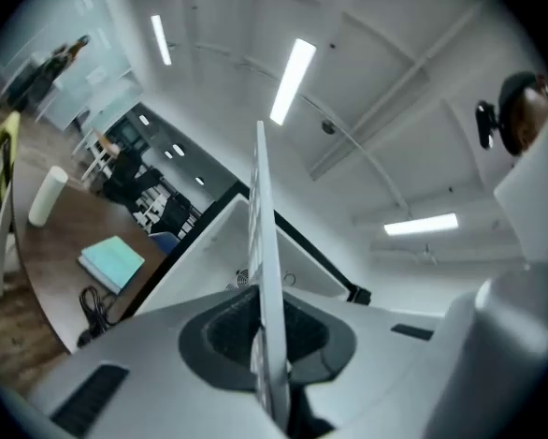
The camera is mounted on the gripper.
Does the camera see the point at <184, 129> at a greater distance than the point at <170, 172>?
no
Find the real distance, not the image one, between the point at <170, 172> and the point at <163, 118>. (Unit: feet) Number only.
6.5
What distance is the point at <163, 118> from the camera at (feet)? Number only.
8.0
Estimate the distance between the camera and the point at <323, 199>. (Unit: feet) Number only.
10.8
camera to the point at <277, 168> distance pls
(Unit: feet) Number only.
10.1
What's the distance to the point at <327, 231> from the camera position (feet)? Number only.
10.7
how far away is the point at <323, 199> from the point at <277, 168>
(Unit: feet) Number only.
4.3
